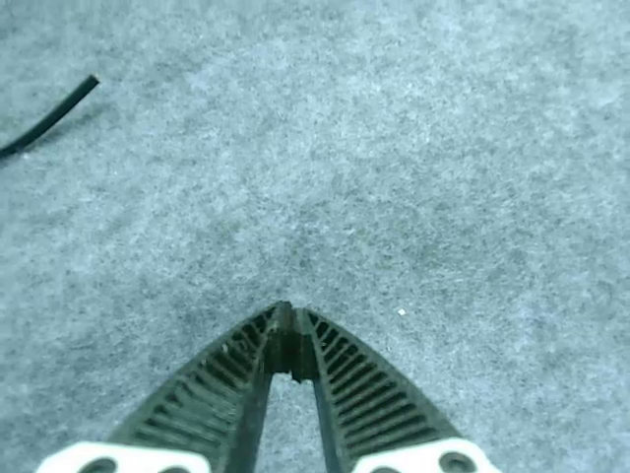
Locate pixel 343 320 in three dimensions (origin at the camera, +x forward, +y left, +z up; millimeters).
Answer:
(149, -5, -28)

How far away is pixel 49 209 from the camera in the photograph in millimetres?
156

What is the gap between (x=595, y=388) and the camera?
0.479 feet

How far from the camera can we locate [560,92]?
0.18 meters

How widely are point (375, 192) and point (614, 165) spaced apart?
0.09 m

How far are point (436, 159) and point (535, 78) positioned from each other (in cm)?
5.7

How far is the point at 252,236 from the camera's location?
0.511ft

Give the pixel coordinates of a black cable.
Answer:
[49,118]

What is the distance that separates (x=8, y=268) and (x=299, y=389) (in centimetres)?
10.5

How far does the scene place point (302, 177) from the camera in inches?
6.43

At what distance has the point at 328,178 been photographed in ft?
0.54

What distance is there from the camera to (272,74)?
0.578 ft

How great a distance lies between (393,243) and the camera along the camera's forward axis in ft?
0.52

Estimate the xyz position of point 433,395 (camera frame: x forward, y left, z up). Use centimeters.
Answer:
(14.4, -3.4, -5.1)

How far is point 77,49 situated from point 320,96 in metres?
0.10

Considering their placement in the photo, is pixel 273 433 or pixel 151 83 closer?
pixel 273 433
